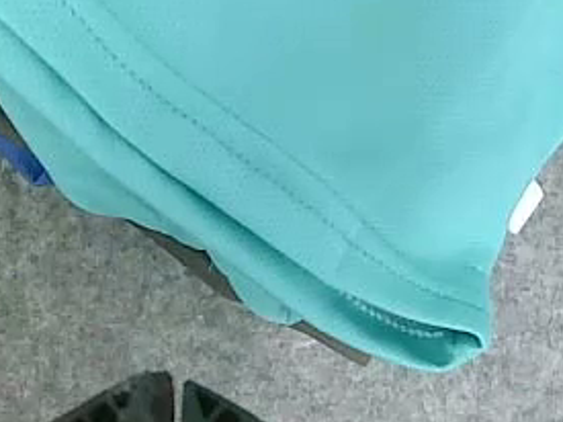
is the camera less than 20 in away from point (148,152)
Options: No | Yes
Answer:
Yes
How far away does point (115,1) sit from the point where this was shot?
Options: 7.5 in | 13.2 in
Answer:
7.5 in
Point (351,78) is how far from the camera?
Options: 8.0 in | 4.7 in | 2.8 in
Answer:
8.0 in
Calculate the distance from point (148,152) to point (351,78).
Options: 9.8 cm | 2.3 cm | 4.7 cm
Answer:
4.7 cm
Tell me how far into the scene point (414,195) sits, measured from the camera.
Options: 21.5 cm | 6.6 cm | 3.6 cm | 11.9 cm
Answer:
21.5 cm
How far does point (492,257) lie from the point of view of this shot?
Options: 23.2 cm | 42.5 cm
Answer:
23.2 cm
